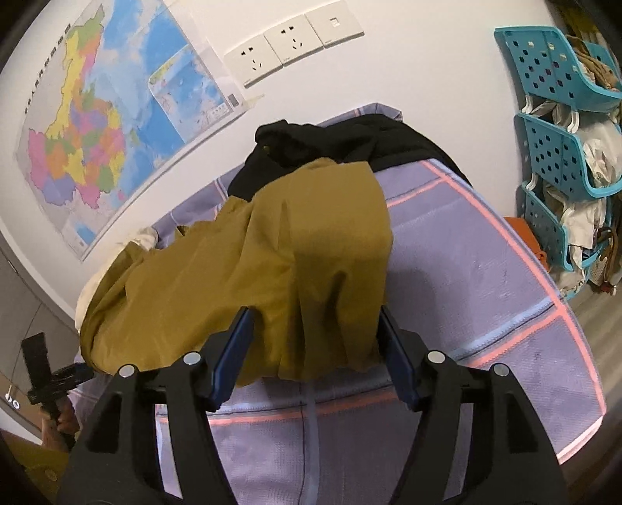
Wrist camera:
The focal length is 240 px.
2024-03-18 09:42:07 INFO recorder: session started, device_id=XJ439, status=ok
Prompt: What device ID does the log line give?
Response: The device ID is XJ439.

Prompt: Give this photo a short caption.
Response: Grippers over clothes on a bed

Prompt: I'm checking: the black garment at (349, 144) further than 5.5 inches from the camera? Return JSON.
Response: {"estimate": true}

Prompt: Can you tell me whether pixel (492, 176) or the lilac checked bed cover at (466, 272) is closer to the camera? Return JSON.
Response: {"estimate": "lilac checked bed cover at (466, 272)"}

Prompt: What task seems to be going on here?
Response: Someone seems to be using hand-held grippers to handle or fold clothes on a bed.

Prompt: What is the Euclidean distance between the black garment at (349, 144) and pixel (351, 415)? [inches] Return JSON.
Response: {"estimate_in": 10.9}

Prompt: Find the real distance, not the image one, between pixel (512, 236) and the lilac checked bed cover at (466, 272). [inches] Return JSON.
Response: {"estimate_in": 1.9}

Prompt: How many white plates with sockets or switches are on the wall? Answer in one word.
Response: Three

